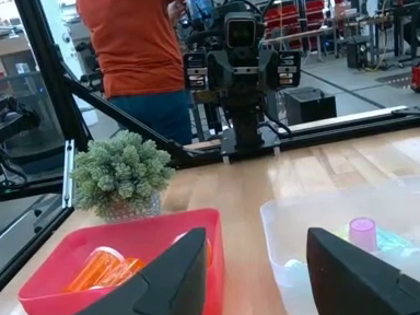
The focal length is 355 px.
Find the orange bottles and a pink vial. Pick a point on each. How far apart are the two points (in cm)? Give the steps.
Orange bottles: pixel (98, 270), depth ≈ 36.8 cm
Pink vial: pixel (362, 231), depth ≈ 31.5 cm
Difference in the image plane ≈ 26.0 cm
Depth difference = 36.8 - 31.5 = 5.3 cm
Total distance = sqrt(difference in the image plane^2 + depth difference^2) = sqrt(26.0^2 + 5.3^2) = 26.5 cm
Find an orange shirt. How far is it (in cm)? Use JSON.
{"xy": [137, 43], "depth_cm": 121.9}
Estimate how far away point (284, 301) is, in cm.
30.3
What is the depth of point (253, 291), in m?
0.354
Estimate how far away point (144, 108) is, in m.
1.296
